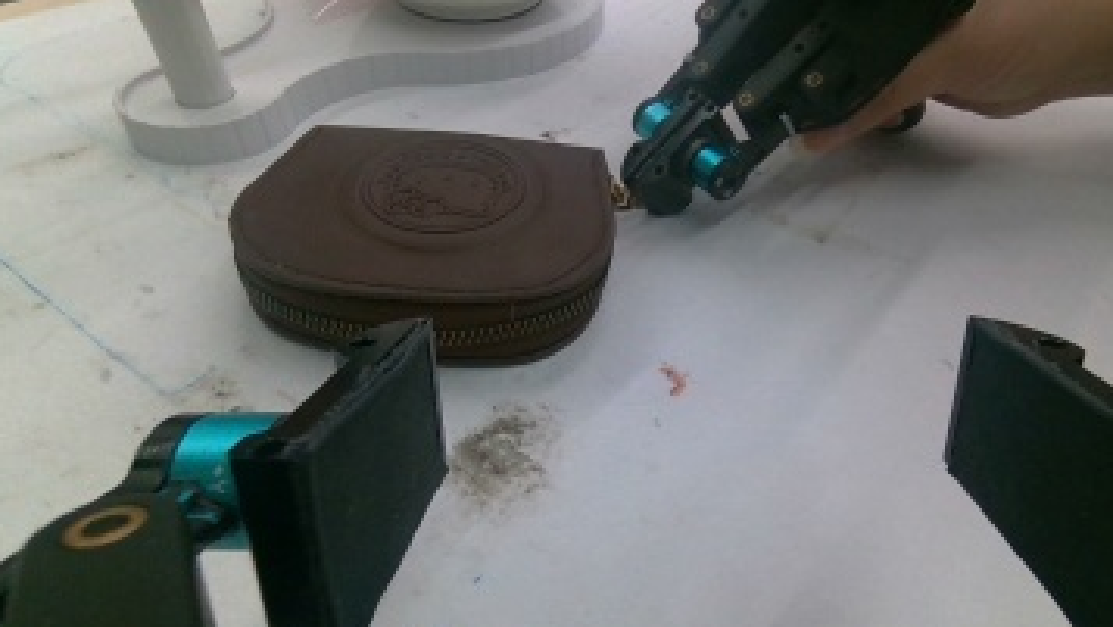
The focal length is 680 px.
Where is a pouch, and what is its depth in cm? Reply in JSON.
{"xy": [434, 226], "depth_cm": 19.2}
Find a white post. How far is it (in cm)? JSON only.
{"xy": [182, 57], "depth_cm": 24.0}
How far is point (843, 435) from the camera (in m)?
0.189
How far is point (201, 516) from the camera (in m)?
0.074
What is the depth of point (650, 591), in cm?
15.4
